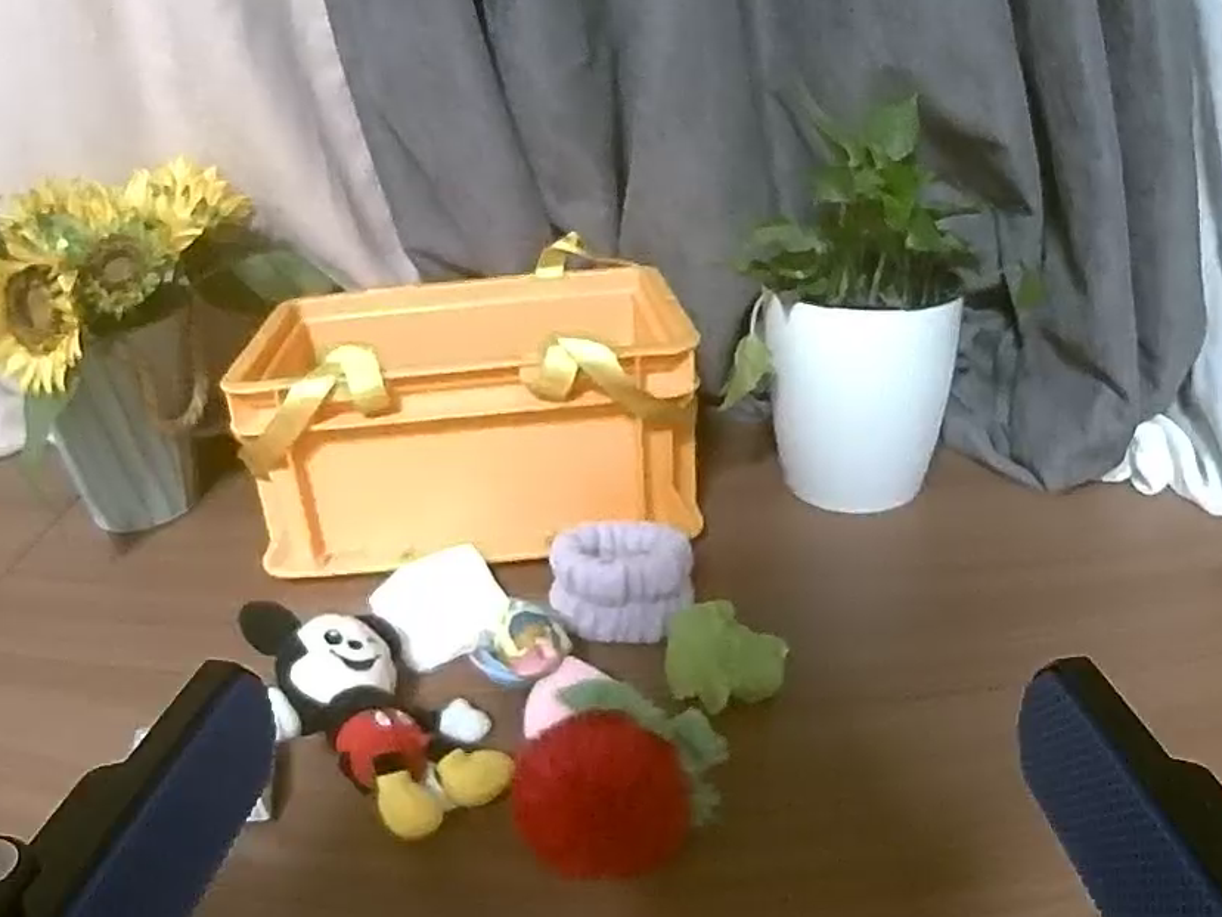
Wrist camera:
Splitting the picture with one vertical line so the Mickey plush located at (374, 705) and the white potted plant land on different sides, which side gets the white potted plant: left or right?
Right.
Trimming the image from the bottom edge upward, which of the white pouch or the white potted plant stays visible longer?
The white potted plant.
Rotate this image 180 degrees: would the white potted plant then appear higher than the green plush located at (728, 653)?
No.
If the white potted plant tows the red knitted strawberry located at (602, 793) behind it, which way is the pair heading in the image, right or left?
Right.
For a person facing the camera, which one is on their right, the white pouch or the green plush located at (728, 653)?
The white pouch.
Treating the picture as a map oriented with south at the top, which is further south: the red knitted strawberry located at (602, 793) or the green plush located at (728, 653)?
The green plush.
